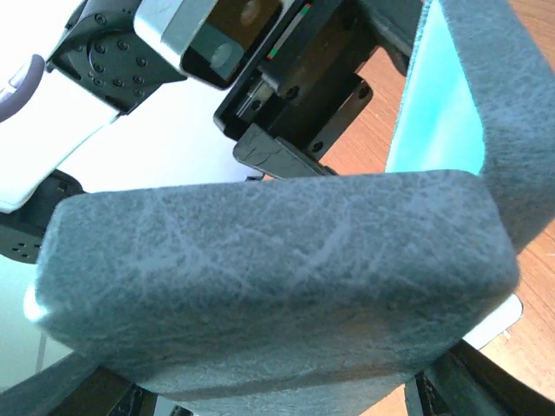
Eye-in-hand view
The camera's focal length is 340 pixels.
The real-world distance between the spot at x=551, y=279 and the spot at x=454, y=342 is approximately 25.1 cm.
The photo places the spot at x=551, y=279 at a depth of 24.5 cm.
The real-world distance between the spot at x=471, y=381 and the spot at x=444, y=403 is approximately 2.1 cm.
The range from the camera to the spot at x=506, y=161 is 5.4 cm.
The distance from the camera to the spot at x=341, y=384 is 8.0 cm.
